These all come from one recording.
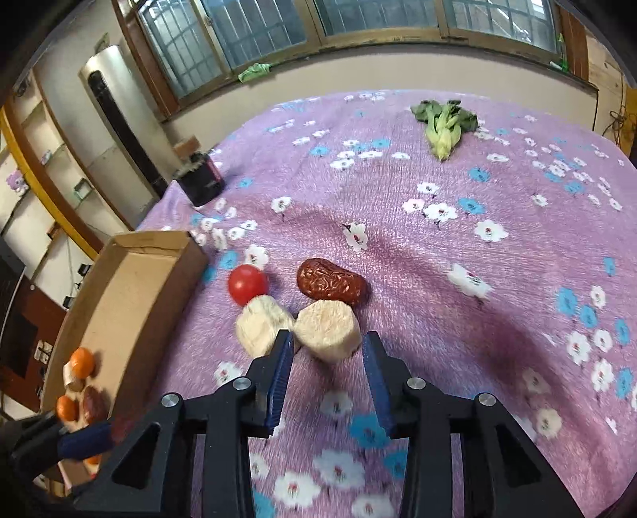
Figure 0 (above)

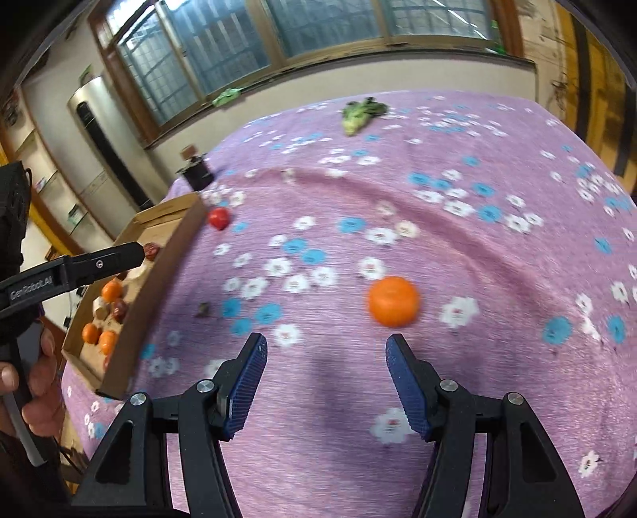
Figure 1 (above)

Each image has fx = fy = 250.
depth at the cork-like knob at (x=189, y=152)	14.8 inches
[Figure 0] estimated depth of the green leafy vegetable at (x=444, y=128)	8.7 inches
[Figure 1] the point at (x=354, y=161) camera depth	11.7 inches
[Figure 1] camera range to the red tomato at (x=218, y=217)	11.0 inches
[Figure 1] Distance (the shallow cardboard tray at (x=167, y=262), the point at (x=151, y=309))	2.4 inches
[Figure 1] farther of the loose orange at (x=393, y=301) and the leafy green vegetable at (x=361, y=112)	The leafy green vegetable
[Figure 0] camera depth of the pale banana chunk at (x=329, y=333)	4.7 inches
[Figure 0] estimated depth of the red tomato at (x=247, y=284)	6.0 inches
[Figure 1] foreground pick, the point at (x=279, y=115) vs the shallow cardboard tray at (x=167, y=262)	The shallow cardboard tray at (x=167, y=262)
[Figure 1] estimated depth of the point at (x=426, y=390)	2.9 inches
